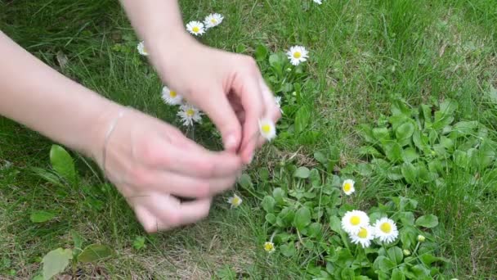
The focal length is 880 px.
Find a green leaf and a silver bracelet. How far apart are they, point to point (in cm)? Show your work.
Green leaf: pixel (63, 164), depth ≈ 91.0 cm
Silver bracelet: pixel (108, 137), depth ≈ 74.4 cm
Offset across the image ≈ 7.8 cm
Depth offset = 91.0 − 74.4 = 16.6 cm
Distance = √(offset across the image² + depth offset²) = √(7.8² + 16.6²) = 18.3 cm
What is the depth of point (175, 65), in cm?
82.8
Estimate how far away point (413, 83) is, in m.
1.054
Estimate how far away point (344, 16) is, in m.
1.120
